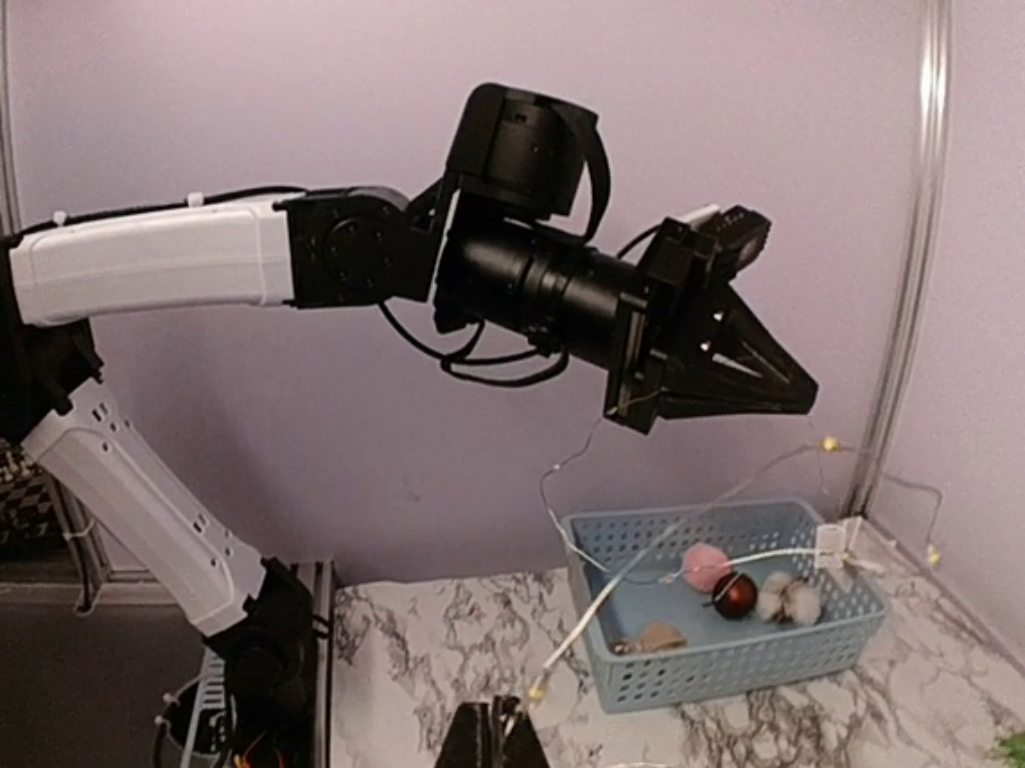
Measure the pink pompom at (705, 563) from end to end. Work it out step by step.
Physical size ≈ 4.8 cm
Endpoints: (688, 583), (718, 549)
Size in the image = √((718 − 688)² + (583 − 549)²) = 45 px
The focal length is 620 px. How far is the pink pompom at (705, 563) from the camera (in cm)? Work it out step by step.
Distance from the camera = focal length × physical size ÷ size in the image = 620 × 4.8 ÷ 45 = 66.1 cm
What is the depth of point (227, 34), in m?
0.453
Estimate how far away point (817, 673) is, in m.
0.504
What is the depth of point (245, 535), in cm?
67.3
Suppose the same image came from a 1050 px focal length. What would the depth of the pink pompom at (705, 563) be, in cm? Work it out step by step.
Distance from the camera = focal length × physical size ÷ size in the image = 1050 × 4.8 ÷ 45 = 112.0 cm
